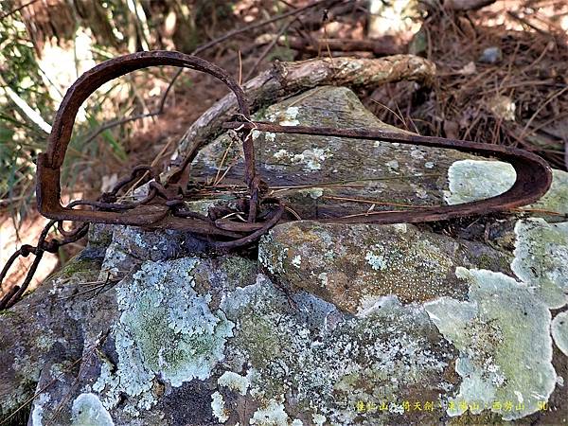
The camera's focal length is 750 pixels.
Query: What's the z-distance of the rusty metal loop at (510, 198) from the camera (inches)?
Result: About 14.3 inches.
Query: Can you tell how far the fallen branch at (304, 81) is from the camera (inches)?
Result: About 17.1 inches.
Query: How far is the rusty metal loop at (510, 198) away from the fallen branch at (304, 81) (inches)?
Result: About 5.5 inches.
